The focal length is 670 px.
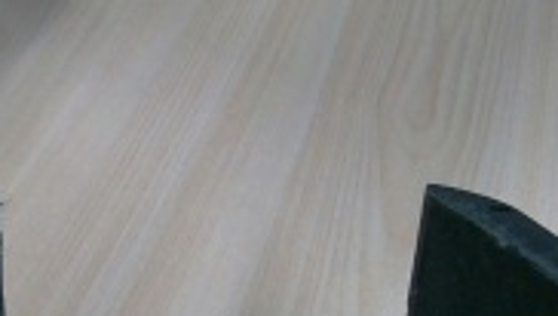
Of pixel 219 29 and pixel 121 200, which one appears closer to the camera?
pixel 121 200

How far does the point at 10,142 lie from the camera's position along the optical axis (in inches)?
8.31

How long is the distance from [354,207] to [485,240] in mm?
122

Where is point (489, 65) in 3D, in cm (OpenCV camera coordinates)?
(7.7, -3.4, 27.2)

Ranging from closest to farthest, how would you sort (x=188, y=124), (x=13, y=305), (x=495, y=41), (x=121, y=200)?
(x=13, y=305) < (x=121, y=200) < (x=188, y=124) < (x=495, y=41)

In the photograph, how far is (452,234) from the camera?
0.10m

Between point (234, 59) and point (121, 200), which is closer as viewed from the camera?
point (121, 200)

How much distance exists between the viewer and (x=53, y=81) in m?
0.23

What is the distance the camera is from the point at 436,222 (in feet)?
0.34

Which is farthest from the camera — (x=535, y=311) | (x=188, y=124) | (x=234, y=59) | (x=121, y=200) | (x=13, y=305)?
(x=234, y=59)

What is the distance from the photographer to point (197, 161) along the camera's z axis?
218 mm

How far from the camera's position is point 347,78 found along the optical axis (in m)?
0.26

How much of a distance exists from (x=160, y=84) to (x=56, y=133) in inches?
1.71

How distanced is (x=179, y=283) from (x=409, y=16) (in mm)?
159

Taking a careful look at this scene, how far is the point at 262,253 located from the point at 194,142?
48 mm

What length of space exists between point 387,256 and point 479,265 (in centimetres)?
11.1

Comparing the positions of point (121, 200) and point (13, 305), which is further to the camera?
point (121, 200)

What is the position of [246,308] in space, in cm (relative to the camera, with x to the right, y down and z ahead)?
(-0.9, 4.1, 18.4)

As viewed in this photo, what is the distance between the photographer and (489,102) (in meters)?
0.26

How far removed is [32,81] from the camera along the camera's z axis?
0.23 m

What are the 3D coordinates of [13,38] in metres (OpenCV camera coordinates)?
(-0.103, -0.047, 0.247)

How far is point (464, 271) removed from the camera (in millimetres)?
97

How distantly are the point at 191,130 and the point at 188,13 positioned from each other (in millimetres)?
66
